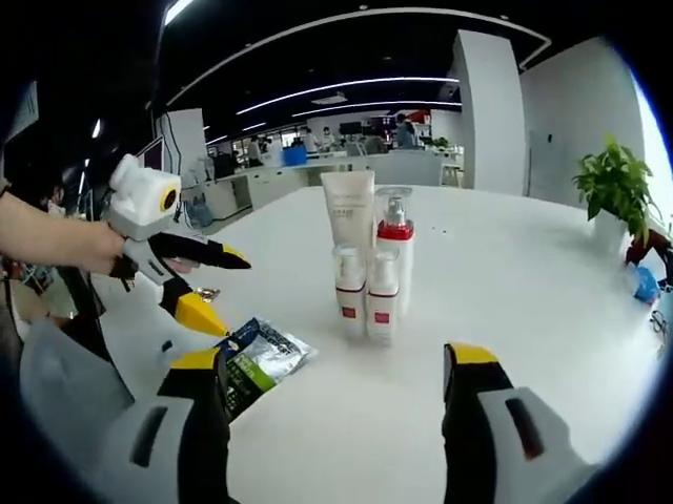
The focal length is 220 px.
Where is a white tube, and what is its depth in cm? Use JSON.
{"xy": [349, 191], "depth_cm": 23.4}
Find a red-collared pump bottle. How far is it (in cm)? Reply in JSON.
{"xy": [395, 226], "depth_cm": 22.5}
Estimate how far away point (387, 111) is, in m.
4.676
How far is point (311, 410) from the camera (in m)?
0.175
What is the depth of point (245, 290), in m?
0.376
